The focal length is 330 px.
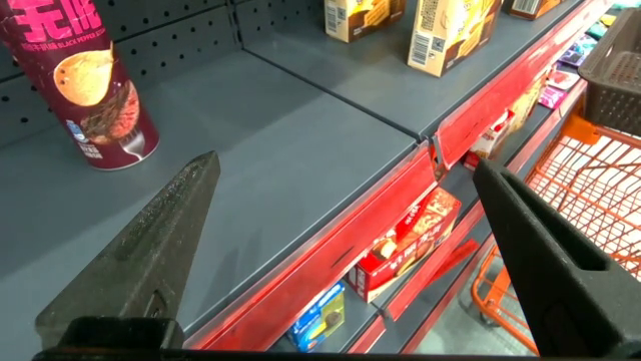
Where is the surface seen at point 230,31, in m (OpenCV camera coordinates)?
(-0.106, -0.188, 0.392)

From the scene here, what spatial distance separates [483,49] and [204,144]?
13.57 inches

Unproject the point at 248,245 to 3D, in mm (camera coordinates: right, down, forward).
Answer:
(-48, 39, 224)

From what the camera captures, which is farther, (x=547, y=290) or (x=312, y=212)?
(x=312, y=212)

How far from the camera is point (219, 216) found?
0.242m

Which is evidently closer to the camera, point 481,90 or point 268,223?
point 268,223

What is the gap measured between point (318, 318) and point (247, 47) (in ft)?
1.265

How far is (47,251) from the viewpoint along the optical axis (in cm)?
23.2

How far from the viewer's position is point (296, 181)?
10.25 inches

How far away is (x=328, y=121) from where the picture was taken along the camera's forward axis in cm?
30.7

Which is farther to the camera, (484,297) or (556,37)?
(484,297)

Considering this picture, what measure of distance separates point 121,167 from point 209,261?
13.3 cm

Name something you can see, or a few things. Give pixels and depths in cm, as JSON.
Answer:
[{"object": "grey shelf", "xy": [299, 150], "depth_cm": 28.3}, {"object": "maroon chip can", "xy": [90, 90], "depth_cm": 23.7}]

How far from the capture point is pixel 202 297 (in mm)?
201

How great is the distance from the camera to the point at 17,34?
0.672 ft

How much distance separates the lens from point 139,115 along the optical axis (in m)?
0.273

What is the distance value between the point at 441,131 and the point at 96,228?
0.991 ft

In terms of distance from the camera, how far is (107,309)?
0.224ft
